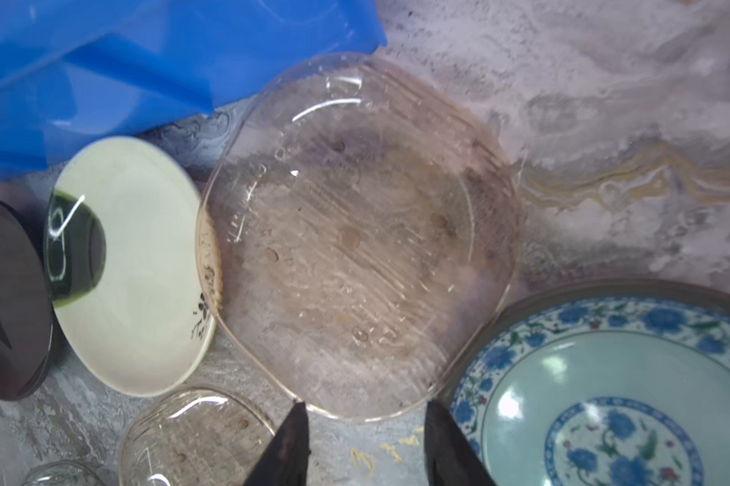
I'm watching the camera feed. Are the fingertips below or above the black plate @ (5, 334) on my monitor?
Below.
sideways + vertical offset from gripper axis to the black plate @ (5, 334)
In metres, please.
Left by 0.300 m / down by 0.090 m.
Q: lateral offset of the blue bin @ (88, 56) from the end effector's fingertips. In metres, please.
Left by 0.097 m.
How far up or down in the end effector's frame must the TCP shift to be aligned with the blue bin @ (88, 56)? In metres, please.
Up by 0.094 m.
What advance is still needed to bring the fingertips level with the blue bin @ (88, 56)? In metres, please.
0.060 m.
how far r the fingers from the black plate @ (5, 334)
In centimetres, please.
34.0 cm.
